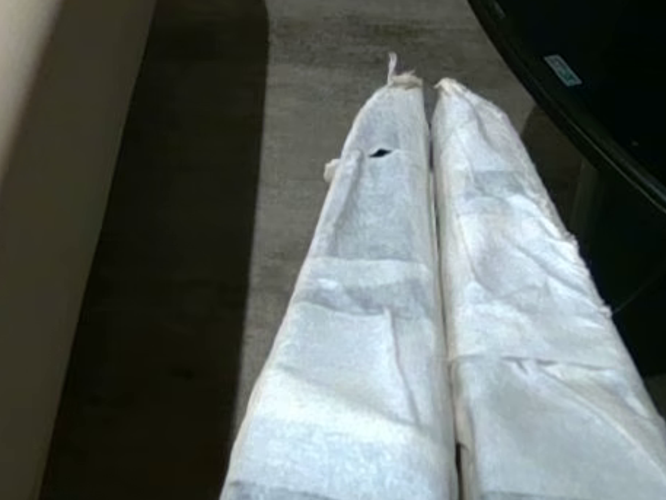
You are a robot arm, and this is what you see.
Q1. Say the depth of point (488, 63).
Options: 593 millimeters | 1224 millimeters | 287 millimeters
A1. 1224 millimeters

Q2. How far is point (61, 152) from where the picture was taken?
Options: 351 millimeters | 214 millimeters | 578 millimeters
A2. 578 millimeters

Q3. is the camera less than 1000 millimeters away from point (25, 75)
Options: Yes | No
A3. Yes

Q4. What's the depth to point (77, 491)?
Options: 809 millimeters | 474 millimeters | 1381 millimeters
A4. 809 millimeters

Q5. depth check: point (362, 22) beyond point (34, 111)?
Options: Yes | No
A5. Yes

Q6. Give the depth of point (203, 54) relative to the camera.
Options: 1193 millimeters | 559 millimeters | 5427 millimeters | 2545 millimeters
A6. 1193 millimeters

